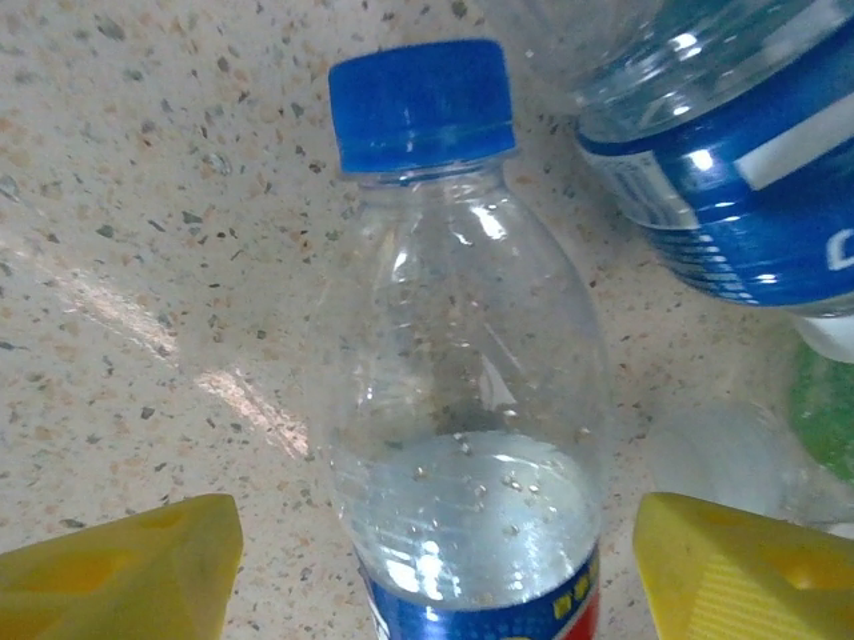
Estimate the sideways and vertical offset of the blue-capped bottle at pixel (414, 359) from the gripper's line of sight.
0.5 centimetres left and 1.0 centimetres up, roughly.
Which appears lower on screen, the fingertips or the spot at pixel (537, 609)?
The spot at pixel (537, 609) is lower in the photo.
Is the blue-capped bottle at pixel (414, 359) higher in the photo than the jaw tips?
Yes.
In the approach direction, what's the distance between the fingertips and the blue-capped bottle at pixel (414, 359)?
4.0 centimetres along the approach axis.
